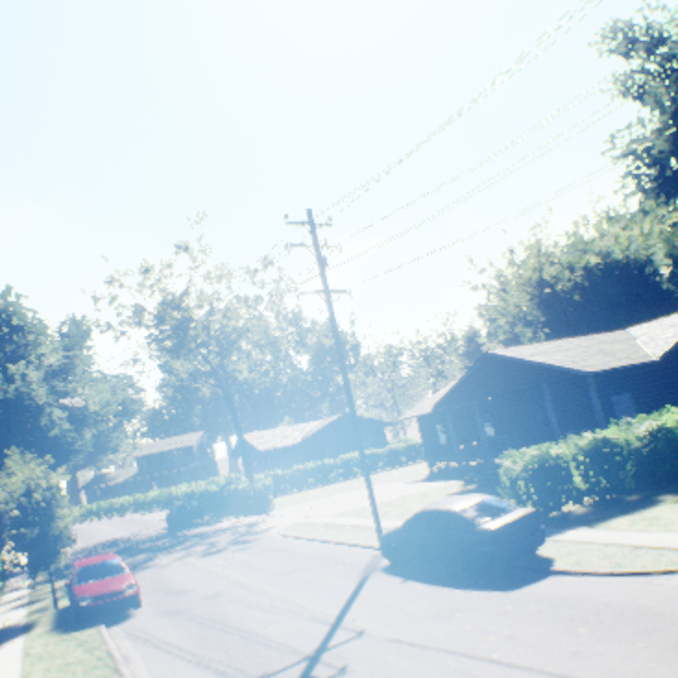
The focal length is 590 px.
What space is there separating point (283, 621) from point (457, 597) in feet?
13.0

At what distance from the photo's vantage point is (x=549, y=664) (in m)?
8.55

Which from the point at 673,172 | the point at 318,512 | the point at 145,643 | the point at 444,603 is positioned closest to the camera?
the point at 444,603

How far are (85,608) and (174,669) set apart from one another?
636cm

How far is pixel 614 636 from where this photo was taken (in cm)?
913

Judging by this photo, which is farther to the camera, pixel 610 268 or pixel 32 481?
pixel 610 268

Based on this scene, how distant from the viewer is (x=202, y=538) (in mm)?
31928

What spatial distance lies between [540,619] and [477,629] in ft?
3.56

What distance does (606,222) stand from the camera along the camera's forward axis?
79.8 meters

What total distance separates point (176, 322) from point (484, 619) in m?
40.0

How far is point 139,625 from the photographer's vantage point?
1525 centimetres

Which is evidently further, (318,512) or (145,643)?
(318,512)

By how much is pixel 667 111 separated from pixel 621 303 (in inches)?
782

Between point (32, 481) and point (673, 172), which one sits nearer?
point (32, 481)

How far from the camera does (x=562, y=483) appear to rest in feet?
62.9

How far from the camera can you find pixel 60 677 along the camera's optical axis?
11.7 metres

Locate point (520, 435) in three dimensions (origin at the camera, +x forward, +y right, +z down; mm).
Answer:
(37153, 10989, 6100)

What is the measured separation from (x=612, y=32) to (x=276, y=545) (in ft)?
156

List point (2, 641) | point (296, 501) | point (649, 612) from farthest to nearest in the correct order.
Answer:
point (296, 501)
point (2, 641)
point (649, 612)

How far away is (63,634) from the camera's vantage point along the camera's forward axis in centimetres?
1531

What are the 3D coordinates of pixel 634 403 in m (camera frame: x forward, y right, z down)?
(30.47, 14.49, 3.37)

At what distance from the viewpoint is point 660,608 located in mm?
9939

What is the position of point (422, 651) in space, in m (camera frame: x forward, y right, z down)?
(9.89, 1.39, 5.36)
